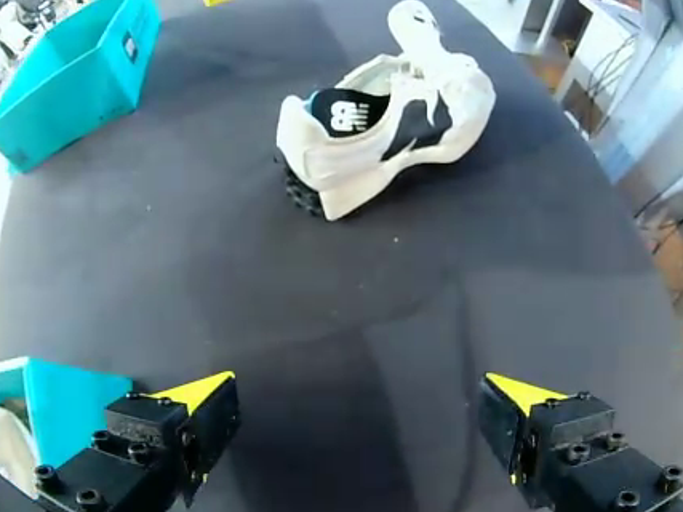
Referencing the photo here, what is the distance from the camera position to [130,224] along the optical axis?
0.36 meters

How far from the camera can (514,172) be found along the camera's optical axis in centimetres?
36.1

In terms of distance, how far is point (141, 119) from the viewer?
42.9cm

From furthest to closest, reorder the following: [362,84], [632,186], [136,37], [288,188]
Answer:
[632,186], [136,37], [288,188], [362,84]

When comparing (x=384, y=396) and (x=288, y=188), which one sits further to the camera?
(x=288, y=188)

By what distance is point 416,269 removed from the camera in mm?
321

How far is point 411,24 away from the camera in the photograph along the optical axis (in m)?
0.25

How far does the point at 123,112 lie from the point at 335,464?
57.1cm

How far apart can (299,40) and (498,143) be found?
35.8 cm

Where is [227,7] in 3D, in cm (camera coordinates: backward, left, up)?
(-56.0, 25.6, 53.7)

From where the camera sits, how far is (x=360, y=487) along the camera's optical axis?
0.811ft

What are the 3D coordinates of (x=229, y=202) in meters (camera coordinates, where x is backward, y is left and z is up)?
(-0.360, 0.125, 0.059)

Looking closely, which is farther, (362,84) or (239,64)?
(239,64)

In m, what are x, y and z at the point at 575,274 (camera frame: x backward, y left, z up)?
(-0.309, -0.257, -0.021)

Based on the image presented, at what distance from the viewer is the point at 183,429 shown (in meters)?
0.07

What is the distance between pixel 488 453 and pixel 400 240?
0.23m

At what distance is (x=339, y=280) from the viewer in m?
0.32

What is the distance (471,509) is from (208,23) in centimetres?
86.5

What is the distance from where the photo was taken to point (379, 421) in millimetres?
270

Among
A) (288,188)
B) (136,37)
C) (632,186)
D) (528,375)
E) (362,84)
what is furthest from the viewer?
(632,186)

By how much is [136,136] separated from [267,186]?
0.25m

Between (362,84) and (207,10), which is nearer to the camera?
(362,84)

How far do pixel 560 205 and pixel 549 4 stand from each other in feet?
6.68
